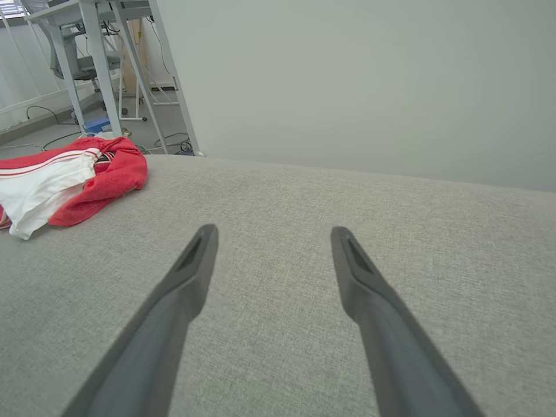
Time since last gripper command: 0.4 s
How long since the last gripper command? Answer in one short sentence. The last gripper command was 0.4 s ago.
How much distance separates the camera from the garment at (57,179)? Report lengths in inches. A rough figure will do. Depth: 14 in.
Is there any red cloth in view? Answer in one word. Yes
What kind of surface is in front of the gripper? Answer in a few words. A plain grey, fabric-like surface.
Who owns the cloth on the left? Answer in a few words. Can't tell from the photo.
